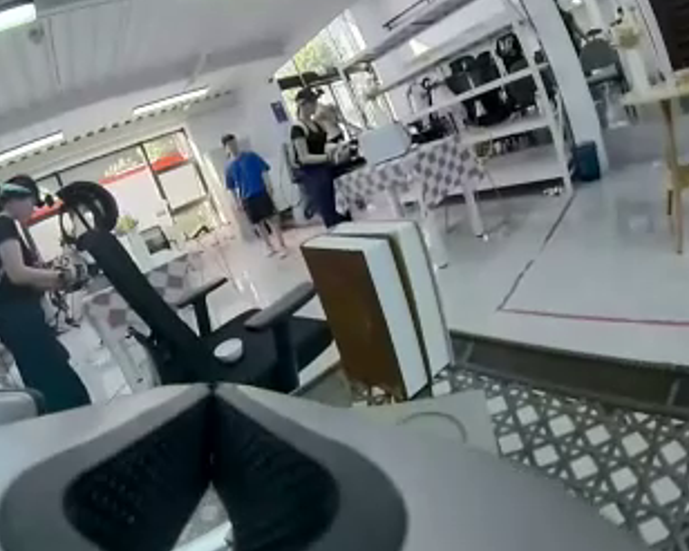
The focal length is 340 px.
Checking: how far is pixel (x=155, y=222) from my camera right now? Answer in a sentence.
The picture puts pixel (x=155, y=222) at a depth of 4.01 meters.

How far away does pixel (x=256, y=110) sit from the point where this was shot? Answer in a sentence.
The camera sees pixel (x=256, y=110) at a depth of 4.68 meters.

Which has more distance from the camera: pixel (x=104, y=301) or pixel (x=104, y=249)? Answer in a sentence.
In terms of distance to the camera, between pixel (x=104, y=249) and pixel (x=104, y=301) the larger belongs to pixel (x=104, y=301).

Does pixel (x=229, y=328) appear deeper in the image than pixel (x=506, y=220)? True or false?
false

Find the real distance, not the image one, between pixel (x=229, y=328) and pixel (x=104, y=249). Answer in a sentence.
As the crow flies, pixel (x=229, y=328) to pixel (x=104, y=249) is 0.74 meters.

